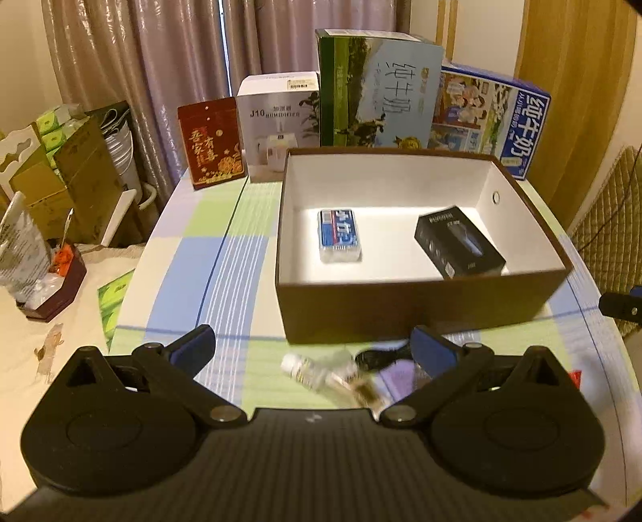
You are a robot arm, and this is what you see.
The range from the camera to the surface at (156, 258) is 16.8 inches.
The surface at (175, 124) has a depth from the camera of 50.9 inches.
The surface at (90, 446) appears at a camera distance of 1.5 inches.
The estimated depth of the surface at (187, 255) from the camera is 17.0 inches.
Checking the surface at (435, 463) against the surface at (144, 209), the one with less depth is the surface at (435, 463).
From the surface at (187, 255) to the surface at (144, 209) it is 45.3 inches.
